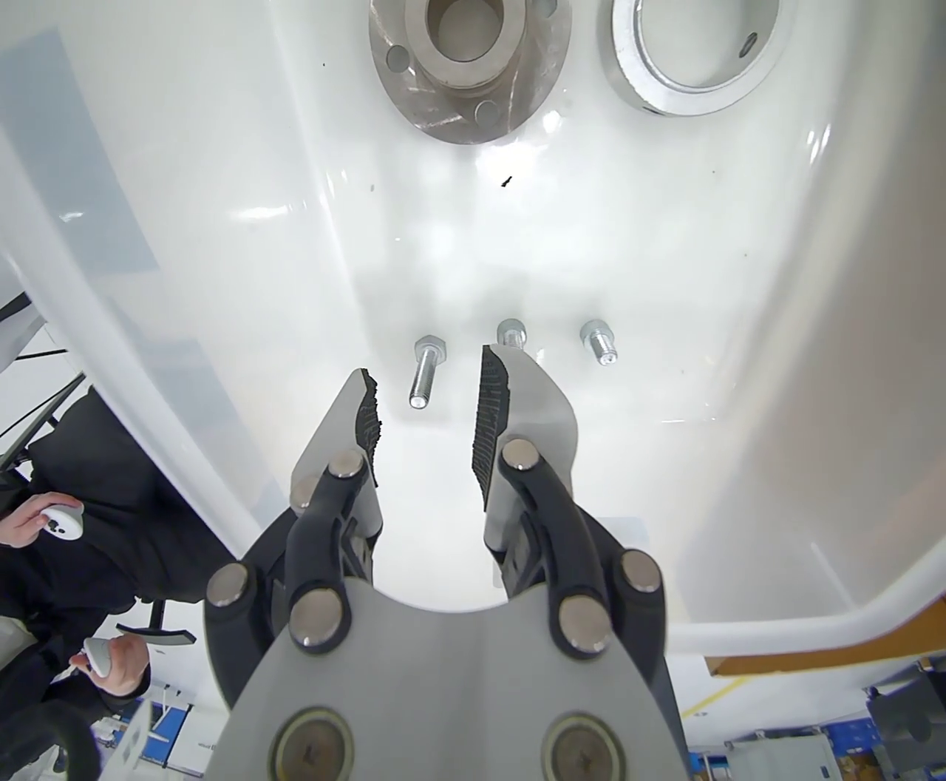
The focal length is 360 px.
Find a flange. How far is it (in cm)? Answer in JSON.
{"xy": [448, 69], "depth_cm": 8.6}
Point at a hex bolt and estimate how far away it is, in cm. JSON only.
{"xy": [596, 334], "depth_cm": 14.4}
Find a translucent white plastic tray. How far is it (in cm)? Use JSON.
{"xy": [228, 220], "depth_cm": 14.0}
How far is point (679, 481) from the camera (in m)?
0.198
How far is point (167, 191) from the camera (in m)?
0.136
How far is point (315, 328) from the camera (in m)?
0.167
